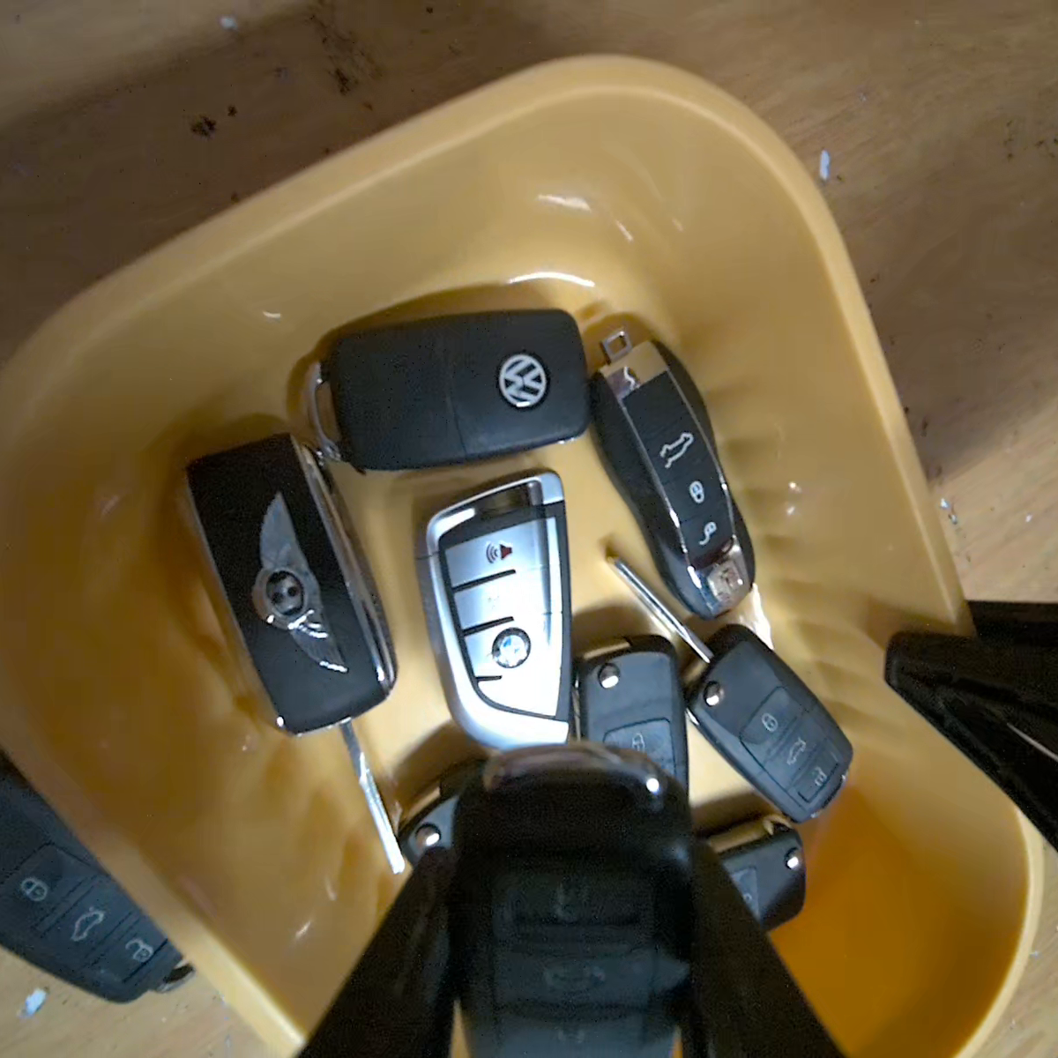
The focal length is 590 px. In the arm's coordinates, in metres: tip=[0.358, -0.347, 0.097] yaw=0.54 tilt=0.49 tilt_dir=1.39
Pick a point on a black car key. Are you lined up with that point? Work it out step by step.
Black car key: at (449, 391)
Going straight down, the gripper lands at: (555, 870)
Gap right in the picture ≈ -0.005 m
Gap up in the picture ≈ 0.078 m
Picture right, in the arm's axes = (cos(yaw), sin(yaw)) = (cos(0.54), sin(0.54)) = (0.858, 0.514)
Picture up, in the arm's axes = (-sin(yaw), cos(yaw)) = (-0.514, 0.858)
Move = gap right * picture right + gap up * picture up = -0.005 * (0.858, 0.514) + 0.078 * (-0.514, 0.858) = (-0.044, 0.064) m
Target = tip + move = (0.358, -0.347) + (-0.044, 0.064) = (0.314, -0.283) m
Length of the move = sqrt((-0.044)^2 + 0.064^2) = 0.078 m
Lined up (within 0.02 m)? 0.078 >= 0.02, so no
